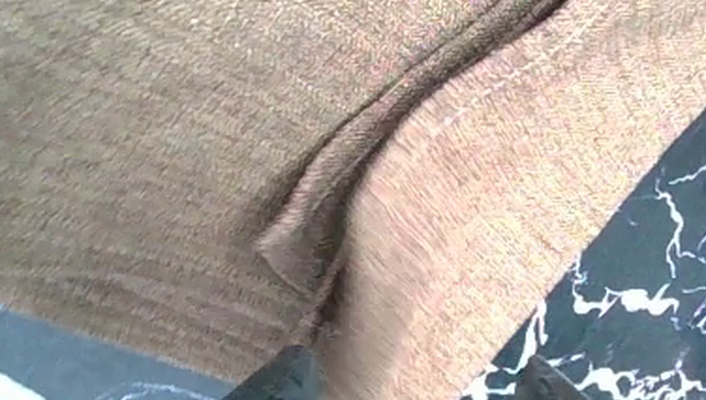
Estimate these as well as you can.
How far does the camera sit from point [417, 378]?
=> About 0.198 meters from the camera.
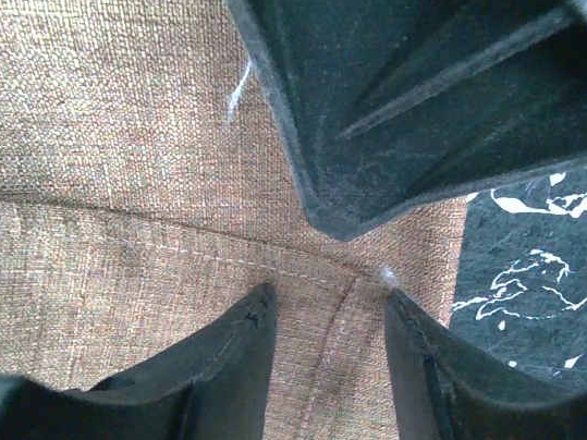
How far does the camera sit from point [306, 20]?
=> About 0.069 meters from the camera.
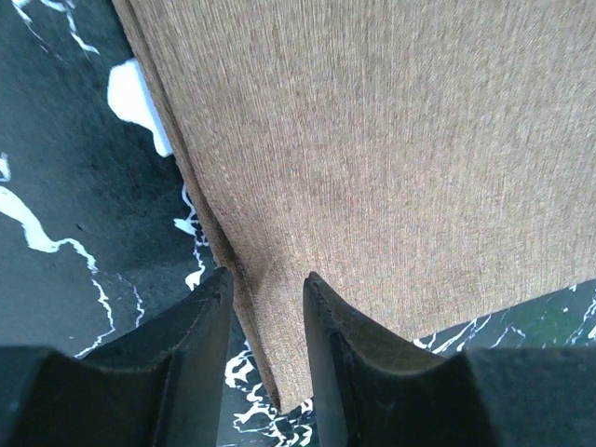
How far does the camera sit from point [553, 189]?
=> About 0.206 meters from the camera.
